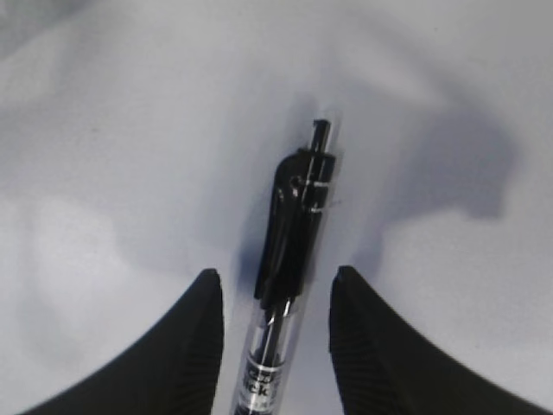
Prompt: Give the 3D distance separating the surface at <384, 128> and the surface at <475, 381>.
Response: 7.2cm

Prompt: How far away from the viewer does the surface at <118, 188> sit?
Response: 13.1cm

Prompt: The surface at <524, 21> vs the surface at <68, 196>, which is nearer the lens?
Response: the surface at <524, 21>

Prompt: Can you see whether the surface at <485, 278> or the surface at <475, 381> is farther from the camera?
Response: the surface at <485, 278>

